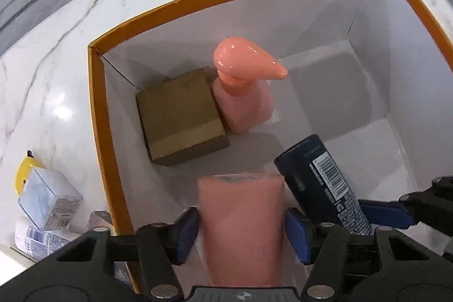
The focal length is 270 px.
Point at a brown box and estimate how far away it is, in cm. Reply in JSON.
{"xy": [182, 123], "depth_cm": 19.1}
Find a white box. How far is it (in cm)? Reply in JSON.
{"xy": [49, 199], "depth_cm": 19.5}
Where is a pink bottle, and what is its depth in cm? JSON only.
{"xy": [243, 97], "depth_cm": 17.8}
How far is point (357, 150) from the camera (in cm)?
22.4
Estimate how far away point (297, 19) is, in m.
0.19
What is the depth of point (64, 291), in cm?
5.1
